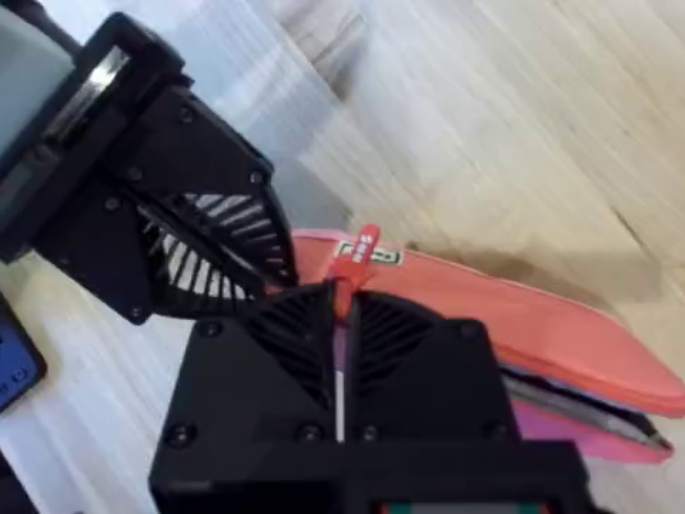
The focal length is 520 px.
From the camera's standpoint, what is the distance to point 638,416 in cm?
25.1

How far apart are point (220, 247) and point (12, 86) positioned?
92 mm

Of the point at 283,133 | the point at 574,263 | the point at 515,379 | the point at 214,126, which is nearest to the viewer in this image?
the point at 214,126

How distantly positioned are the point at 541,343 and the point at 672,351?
0.449 feet

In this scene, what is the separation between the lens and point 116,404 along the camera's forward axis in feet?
1.238

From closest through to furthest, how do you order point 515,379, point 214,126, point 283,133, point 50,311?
point 214,126
point 515,379
point 283,133
point 50,311

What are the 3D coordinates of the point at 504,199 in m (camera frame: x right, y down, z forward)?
(0.103, -0.037, 0.335)

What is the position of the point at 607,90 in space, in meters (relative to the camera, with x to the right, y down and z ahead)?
(0.164, -0.104, 0.325)

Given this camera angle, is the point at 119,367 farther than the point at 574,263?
Yes

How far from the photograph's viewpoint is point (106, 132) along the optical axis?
176mm

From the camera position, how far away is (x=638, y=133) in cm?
32.2

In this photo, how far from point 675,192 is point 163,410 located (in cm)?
36.5

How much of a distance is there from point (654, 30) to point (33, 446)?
0.512 metres

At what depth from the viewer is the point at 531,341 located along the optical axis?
0.780 ft

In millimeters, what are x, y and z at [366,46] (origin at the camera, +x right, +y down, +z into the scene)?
(16, -142, 349)

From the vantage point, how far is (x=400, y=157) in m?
0.345

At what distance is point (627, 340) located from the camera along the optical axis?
0.256m

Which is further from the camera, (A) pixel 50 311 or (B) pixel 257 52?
(A) pixel 50 311

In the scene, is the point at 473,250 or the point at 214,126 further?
the point at 473,250

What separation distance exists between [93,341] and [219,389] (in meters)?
0.296

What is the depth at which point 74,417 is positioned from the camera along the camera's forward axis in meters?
0.383

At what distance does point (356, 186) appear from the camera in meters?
0.350

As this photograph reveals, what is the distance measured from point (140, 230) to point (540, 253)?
0.790 feet
